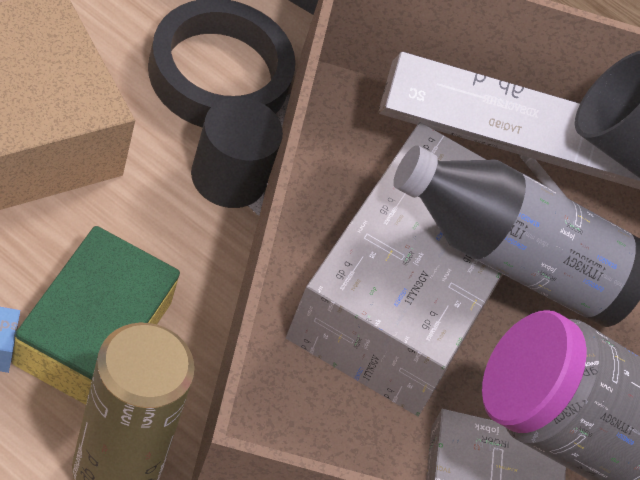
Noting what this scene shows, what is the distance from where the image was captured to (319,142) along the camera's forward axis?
4.079ft

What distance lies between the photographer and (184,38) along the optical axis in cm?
127.1

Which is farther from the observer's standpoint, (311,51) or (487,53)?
(487,53)

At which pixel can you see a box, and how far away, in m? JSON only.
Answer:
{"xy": [394, 291], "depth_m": 1.107}

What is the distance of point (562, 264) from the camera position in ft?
3.629

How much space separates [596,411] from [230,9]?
0.449 m

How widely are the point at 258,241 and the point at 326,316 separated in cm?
6.4

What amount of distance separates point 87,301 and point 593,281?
0.316m

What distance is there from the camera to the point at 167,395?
37.50 inches

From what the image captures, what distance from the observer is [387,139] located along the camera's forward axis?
1.259 m

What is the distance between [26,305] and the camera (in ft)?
3.674

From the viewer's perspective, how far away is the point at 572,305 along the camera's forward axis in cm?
113.1

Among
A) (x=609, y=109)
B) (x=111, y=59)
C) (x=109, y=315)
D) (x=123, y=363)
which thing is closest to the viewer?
(x=123, y=363)

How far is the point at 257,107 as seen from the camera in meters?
1.181

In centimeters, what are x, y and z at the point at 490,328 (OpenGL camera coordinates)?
(11.4, -5.9, -118.6)

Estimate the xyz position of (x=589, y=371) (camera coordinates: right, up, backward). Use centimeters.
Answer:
(14.7, -7.2, -96.8)

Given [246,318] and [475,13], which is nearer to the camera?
[246,318]

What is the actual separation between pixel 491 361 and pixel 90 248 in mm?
268

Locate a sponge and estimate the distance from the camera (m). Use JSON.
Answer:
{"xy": [91, 310], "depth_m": 1.084}
